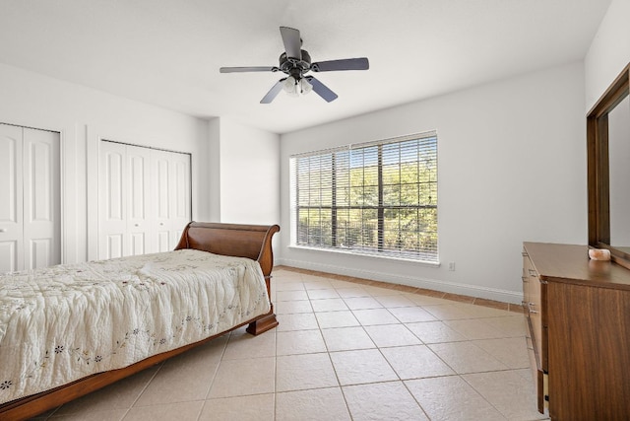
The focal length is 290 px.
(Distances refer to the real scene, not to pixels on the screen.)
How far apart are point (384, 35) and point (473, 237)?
2508 millimetres

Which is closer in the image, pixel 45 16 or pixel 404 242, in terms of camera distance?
pixel 45 16

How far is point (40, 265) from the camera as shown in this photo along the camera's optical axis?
3.24m

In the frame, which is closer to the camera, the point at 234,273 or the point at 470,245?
the point at 234,273

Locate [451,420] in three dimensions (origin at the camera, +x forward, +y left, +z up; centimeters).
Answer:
(154, -72, -111)

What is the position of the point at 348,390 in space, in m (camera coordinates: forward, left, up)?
(1.80, -0.21, -1.11)

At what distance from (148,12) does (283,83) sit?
1114 mm

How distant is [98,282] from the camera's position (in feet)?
6.31

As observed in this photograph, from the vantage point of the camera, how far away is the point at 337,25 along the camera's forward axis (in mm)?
2342

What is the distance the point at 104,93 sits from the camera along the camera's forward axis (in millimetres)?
3658

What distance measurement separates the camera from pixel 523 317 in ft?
9.46

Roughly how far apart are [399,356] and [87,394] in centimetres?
207

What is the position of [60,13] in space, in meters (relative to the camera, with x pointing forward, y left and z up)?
(2.21, 1.92, 1.48)

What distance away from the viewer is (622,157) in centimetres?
192

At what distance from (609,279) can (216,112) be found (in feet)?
15.1

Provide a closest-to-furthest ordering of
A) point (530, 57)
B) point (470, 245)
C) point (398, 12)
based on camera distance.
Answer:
point (398, 12)
point (530, 57)
point (470, 245)

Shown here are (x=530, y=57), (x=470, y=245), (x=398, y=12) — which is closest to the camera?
(x=398, y=12)

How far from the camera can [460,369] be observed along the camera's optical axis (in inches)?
79.4

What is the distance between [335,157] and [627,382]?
418cm

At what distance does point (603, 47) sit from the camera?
89.9 inches

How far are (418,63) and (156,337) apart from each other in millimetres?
3275

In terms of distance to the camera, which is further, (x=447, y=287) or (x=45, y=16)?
(x=447, y=287)

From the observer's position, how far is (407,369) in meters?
2.03
